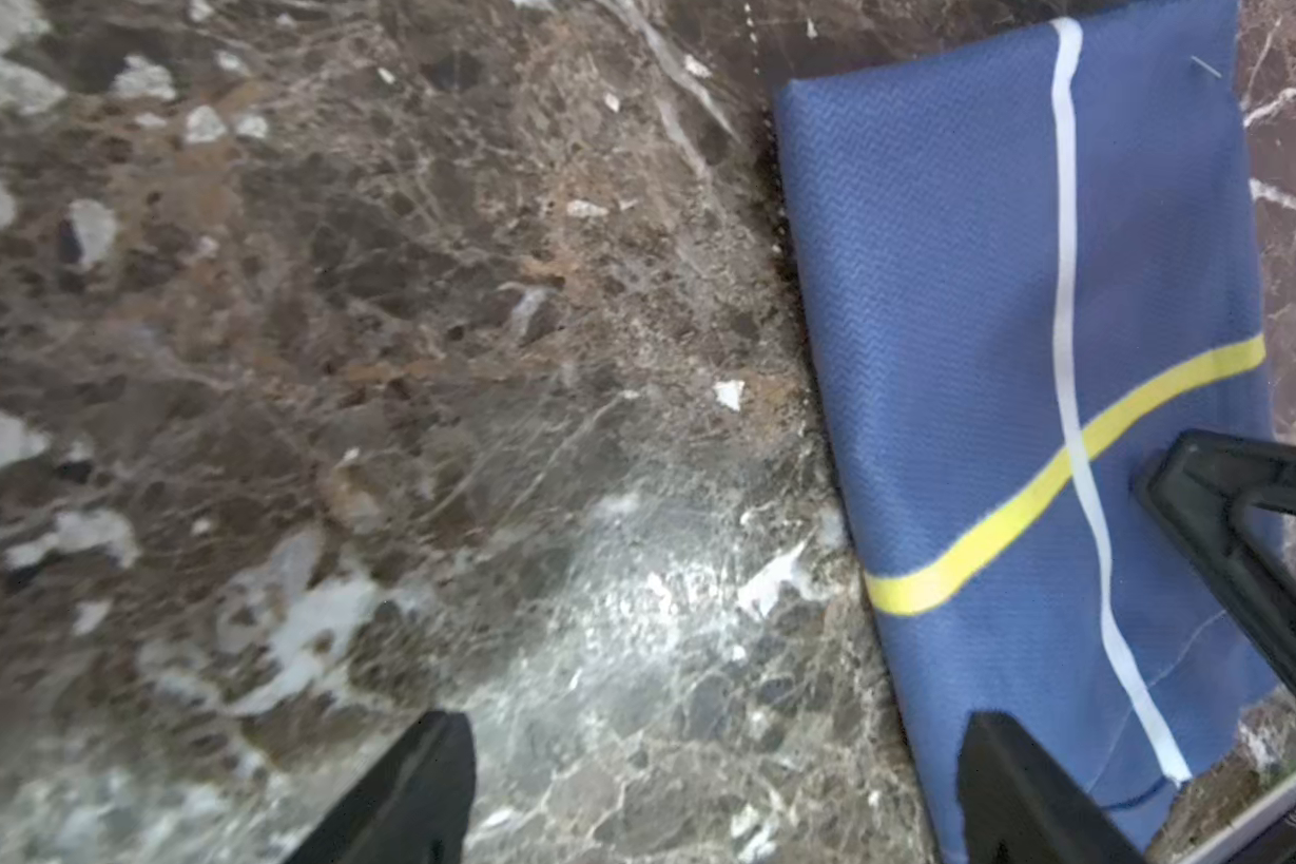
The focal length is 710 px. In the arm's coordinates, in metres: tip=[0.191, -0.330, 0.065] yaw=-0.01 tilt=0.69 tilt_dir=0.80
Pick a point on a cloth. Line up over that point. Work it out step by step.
Cloth: pixel (1016, 183)
Going straight down, the gripper lands at: (590, 620)
Gap right in the picture ≈ 0.097 m
Gap up in the picture ≈ 0.087 m
Picture right, in the arm's axes = (cos(yaw), sin(yaw)) = (cos(-0.01), sin(-0.01)) = (1.000, -0.010)
Picture up, in the arm's axes = (-sin(yaw), cos(yaw)) = (0.010, 1.000)
Move = gap right * picture right + gap up * picture up = 0.097 * (1.000, -0.010) + 0.087 * (0.010, 1.000) = (0.098, 0.086) m
New position = tip + move = (0.191, -0.330) + (0.098, 0.086) = (0.289, -0.244) m
Length of the move = sqrt(0.098^2 + 0.086^2) = 0.130 m
Lined up already (within 0.02 m)? 0.130 >= 0.02, so no
